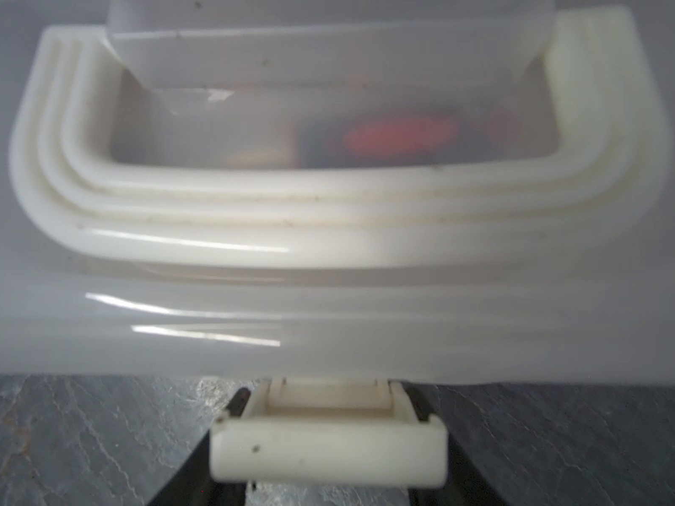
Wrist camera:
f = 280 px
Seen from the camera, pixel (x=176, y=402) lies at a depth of 164 mm.
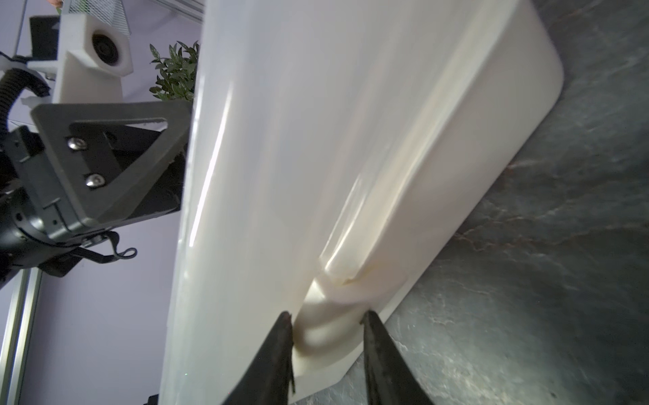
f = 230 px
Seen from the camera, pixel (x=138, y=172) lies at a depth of 111 mm.
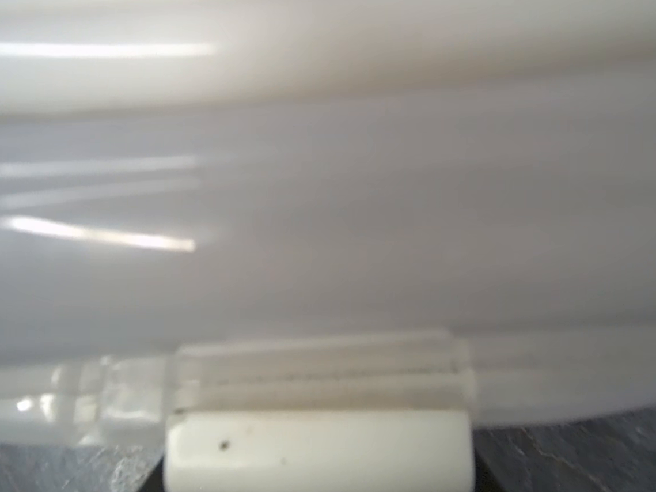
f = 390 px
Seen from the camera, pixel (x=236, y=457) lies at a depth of 63 mm.
